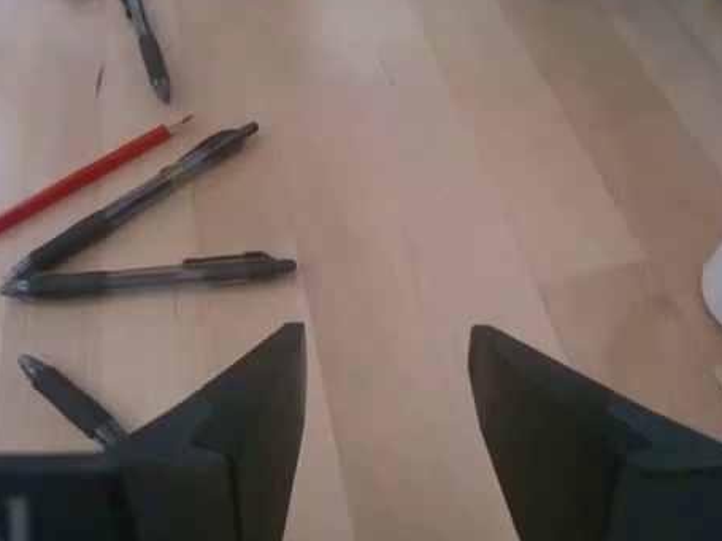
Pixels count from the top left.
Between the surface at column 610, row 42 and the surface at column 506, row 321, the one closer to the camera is the surface at column 506, row 321.
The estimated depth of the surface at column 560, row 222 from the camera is nine inches.
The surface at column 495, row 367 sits four inches from the camera.
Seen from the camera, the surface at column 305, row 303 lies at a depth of nine inches.
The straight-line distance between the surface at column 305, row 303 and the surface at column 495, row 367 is five inches.
